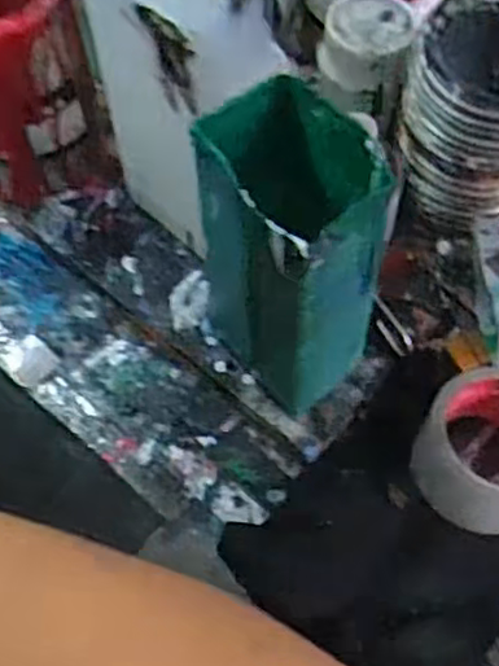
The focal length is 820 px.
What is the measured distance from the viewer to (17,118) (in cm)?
56.6

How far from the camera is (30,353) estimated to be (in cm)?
58.2

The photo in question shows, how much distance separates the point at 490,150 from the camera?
0.522m

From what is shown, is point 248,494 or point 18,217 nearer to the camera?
point 248,494

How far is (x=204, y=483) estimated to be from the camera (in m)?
0.523

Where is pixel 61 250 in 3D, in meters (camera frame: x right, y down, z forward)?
(-0.137, -0.058, 0.614)

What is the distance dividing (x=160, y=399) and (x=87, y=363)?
0.199 ft

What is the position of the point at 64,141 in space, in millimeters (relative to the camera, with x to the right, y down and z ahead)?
(-129, -131, 599)

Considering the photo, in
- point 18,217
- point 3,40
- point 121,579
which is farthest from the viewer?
point 18,217

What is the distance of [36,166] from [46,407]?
17.3cm

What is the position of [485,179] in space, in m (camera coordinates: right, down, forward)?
(0.153, -0.098, 0.541)

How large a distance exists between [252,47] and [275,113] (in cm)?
5.7

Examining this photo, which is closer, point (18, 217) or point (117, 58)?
point (117, 58)

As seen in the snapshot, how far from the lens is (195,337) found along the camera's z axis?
1.863 ft

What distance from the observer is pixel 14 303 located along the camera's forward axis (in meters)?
0.602

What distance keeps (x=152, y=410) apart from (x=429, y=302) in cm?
20.6

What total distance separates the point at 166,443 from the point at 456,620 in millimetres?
217

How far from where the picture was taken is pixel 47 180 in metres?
0.614

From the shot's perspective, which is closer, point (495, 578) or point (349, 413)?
point (495, 578)

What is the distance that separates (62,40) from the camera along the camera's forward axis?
0.554 meters

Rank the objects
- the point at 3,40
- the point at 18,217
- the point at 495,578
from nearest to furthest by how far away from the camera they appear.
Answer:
the point at 495,578 → the point at 3,40 → the point at 18,217

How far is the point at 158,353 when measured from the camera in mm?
576

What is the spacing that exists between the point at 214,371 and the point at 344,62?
0.227m
